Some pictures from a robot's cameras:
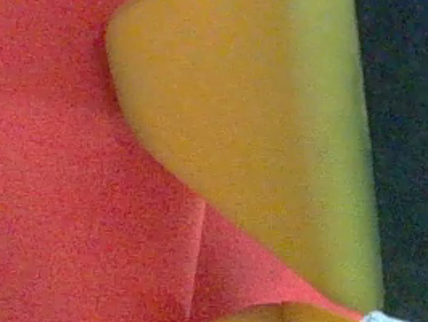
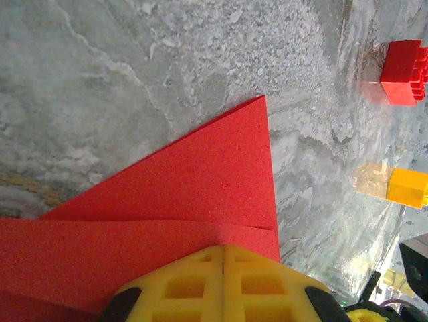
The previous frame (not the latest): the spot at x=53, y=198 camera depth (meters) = 0.080
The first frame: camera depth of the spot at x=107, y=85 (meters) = 0.079
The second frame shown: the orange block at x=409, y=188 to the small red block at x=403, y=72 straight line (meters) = 0.186
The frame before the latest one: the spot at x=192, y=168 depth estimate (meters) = 0.068
